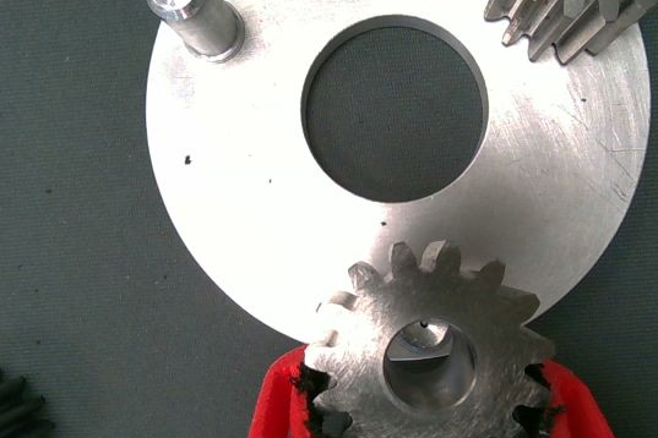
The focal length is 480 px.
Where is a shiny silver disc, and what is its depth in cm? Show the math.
Pixel: (538, 203)
Edges: (150, 146), (646, 146)
Size in the image = 646 - 150 = 496 px
True size ~ 13.5 cm
Depth = focal length * true size / size in the image = 480 * 13.5 / 496 = 13.1 cm
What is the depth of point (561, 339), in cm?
13.6
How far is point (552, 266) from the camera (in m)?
0.130
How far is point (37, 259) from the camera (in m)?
0.139
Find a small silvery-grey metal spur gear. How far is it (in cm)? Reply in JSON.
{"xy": [427, 352], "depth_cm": 11.9}
